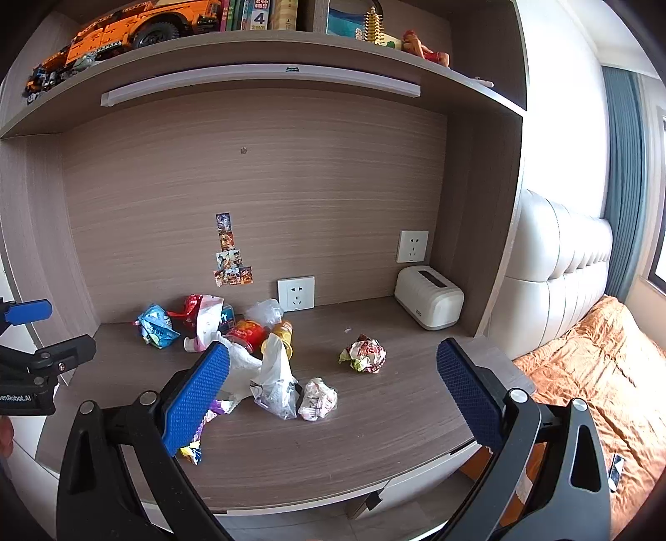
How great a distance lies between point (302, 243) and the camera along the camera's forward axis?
552 millimetres

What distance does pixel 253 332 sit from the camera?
0.466 m

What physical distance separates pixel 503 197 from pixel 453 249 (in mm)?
197

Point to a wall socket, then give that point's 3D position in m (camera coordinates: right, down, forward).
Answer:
(412,246), at (0.206, -0.071, 0.638)

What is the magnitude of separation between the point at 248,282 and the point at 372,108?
47.2 centimetres

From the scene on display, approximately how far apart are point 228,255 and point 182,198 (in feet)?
0.518

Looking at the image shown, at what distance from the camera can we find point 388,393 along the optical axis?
1.302 ft

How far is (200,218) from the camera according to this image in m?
0.459

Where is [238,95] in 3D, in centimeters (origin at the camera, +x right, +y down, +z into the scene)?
(-17.9, -33.9, 37.3)

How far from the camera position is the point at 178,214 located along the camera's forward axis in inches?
17.32

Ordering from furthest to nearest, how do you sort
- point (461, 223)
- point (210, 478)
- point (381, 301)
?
1. point (381, 301)
2. point (461, 223)
3. point (210, 478)

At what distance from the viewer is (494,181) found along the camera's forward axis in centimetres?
42.6

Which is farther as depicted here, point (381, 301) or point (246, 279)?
point (381, 301)

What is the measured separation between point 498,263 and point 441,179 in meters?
0.263

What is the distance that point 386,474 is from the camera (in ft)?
0.852

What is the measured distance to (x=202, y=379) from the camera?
84mm

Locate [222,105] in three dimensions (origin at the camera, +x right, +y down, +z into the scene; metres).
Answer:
(-0.208, -0.320, 0.373)

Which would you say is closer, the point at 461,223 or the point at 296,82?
the point at 296,82
